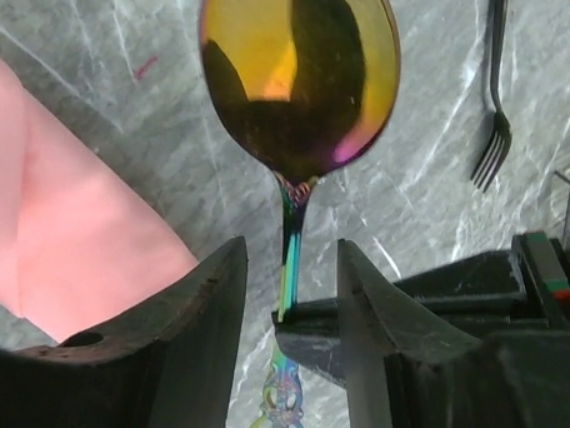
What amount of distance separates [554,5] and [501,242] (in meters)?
0.211

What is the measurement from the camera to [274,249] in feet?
1.088

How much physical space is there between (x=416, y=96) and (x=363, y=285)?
235 millimetres

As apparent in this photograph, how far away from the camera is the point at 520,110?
1.173 feet

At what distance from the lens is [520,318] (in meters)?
0.149

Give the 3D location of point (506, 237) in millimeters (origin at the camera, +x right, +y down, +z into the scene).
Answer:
(203, 21, 441)

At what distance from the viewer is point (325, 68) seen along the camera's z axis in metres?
0.115

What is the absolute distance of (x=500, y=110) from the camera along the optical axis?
33.4cm

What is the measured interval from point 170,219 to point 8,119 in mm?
105

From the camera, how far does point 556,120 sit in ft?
1.248

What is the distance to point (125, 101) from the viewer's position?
23.8 cm

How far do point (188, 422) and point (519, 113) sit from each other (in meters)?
0.353

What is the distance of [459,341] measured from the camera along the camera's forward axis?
0.245ft

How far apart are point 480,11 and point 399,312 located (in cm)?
26.9

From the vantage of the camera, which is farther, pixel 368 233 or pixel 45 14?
pixel 368 233

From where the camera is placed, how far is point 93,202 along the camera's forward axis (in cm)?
23.6

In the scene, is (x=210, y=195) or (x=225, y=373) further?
(x=210, y=195)

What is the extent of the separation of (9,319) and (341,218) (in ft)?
0.685

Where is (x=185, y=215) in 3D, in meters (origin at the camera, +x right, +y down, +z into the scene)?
(-0.057, 0.001, 0.288)

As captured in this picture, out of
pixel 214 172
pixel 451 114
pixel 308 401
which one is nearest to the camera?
pixel 214 172

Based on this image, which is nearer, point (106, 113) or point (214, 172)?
point (106, 113)

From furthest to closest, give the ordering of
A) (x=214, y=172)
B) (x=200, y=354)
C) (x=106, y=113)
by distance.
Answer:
(x=214, y=172) > (x=106, y=113) > (x=200, y=354)

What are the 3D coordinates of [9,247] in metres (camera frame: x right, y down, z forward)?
(-0.126, 0.015, 0.230)
